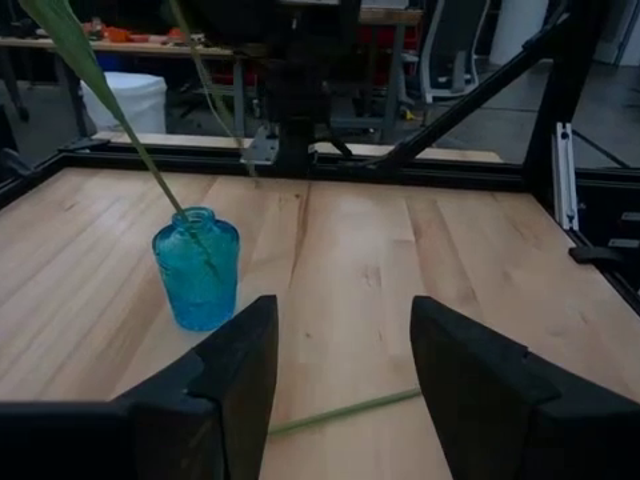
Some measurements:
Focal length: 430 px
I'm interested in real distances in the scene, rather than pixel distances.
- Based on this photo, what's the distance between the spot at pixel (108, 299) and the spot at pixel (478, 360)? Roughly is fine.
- About 401 mm.
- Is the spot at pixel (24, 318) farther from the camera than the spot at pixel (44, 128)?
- No.
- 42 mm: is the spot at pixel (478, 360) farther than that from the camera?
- Yes.
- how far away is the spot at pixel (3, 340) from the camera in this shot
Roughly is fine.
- About 348 mm.
